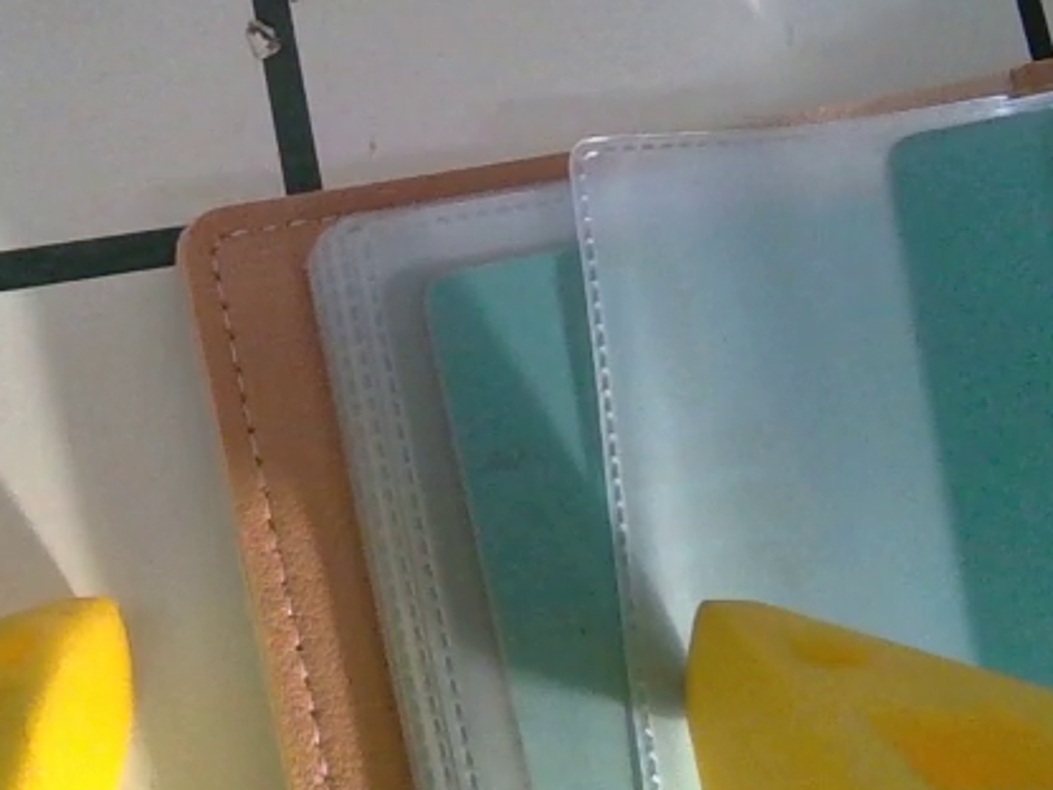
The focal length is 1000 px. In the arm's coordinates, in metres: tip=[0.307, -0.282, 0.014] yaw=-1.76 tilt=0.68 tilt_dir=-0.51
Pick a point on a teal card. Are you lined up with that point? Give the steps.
Teal card: pixel (507, 320)
Spot straight below the gripper: (402, 651)
Gap right in the picture ≈ 0.009 m
Gap up in the picture ≈ 0.031 m
Picture right, in the arm's axes = (cos(yaw), sin(yaw)) = (cos(-1.76), sin(-1.76)) = (-0.188, -0.982)
Picture up, in the arm's axes = (-sin(yaw), cos(yaw)) = (0.982, -0.188)
Move = gap right × picture right + gap up × picture up = 0.009 × (-0.188, -0.982) + 0.031 × (0.982, -0.188) = (0.029, -0.015) m
Goal = tip + move = (0.307, -0.282) + (0.029, -0.015) = (0.336, -0.297) m
Length of the move = √(0.029² + (-0.015)²) = 0.033 m
Lined up (within 0.02 m)? 0.033 ≥ 0.02, so no
